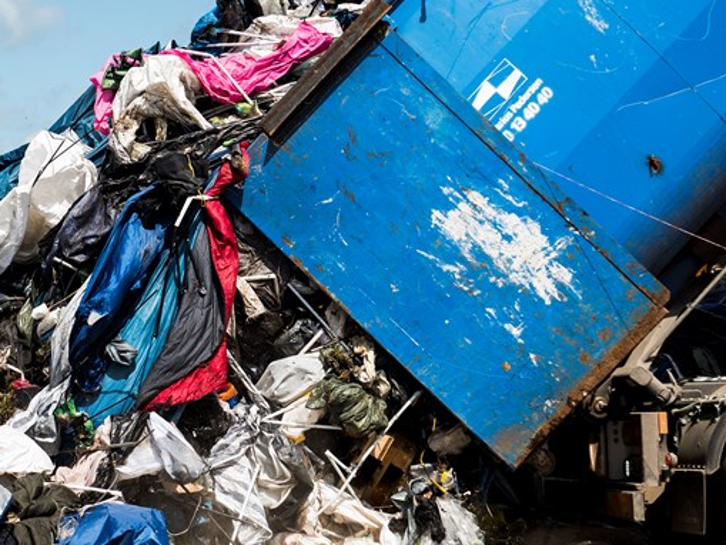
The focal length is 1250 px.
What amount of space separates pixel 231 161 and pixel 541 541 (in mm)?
2677

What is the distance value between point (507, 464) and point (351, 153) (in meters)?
1.74

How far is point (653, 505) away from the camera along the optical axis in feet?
22.0

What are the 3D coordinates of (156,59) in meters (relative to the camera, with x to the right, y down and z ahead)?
(-1.20, -1.24, 7.16)

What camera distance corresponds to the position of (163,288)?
6.38 meters

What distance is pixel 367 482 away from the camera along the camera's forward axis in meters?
6.58

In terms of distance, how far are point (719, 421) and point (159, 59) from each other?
11.8 ft

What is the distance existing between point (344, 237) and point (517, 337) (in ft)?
3.20

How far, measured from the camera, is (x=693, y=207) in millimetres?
6418

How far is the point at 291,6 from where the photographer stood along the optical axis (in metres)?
8.17

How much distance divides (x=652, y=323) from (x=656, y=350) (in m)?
0.15

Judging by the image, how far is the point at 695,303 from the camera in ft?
21.5

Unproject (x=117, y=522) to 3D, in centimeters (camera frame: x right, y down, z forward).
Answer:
(-109, 112, 547)

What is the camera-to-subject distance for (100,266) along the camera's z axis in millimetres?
6474

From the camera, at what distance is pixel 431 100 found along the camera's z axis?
6.14 m

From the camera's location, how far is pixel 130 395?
6202 millimetres

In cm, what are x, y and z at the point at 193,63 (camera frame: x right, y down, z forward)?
(-98, -121, 715)

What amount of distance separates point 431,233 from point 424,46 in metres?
0.91
